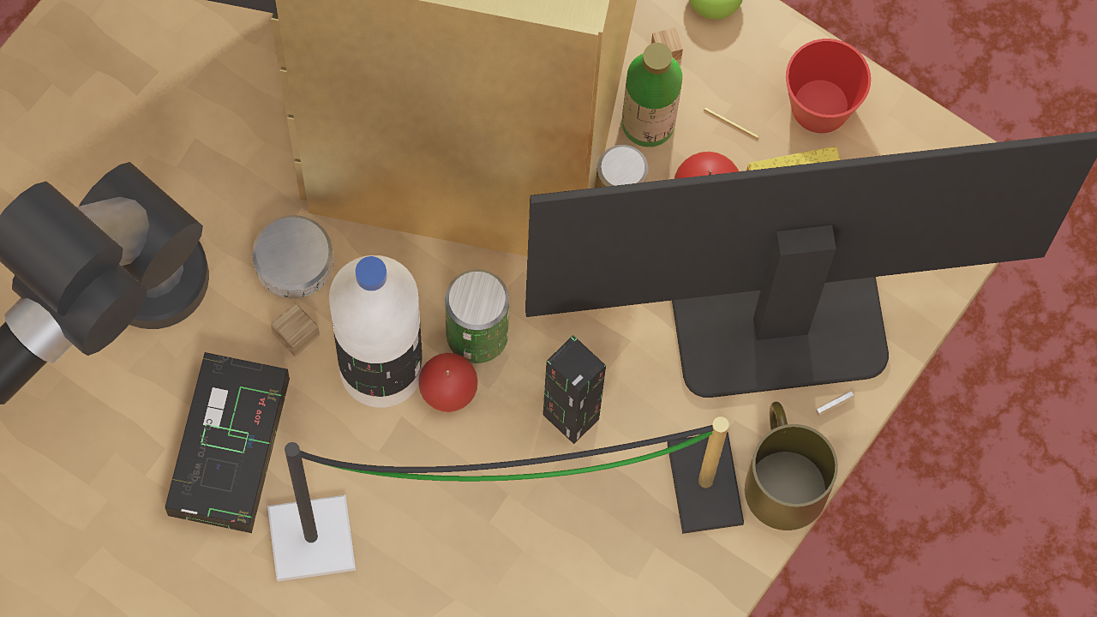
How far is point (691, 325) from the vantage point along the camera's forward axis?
3202 millimetres

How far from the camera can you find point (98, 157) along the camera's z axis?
10.694 feet

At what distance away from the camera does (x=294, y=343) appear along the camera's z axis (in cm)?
316.0

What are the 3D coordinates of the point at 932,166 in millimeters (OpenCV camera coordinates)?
(362, -133, 2837)

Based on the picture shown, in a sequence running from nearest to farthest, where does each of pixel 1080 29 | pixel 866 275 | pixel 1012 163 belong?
pixel 1012 163 < pixel 866 275 < pixel 1080 29

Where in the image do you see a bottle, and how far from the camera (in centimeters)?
(651, 96), 315.1 centimeters

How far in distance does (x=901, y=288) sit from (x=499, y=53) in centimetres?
68.7

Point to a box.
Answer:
[227, 442]

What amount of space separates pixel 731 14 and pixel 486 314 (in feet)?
1.607

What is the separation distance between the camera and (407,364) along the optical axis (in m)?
3.075

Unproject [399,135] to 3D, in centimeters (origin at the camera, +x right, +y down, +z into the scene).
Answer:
(-14.7, -17.0, 297.5)

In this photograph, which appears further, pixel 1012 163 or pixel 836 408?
pixel 836 408

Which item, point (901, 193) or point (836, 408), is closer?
point (901, 193)

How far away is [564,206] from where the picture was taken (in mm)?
2812

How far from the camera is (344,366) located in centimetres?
309.6

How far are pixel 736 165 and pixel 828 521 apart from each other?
0.955m

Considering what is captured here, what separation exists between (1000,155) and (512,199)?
52.3cm

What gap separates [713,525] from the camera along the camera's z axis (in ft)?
10.265

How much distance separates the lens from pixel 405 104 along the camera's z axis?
2895 mm
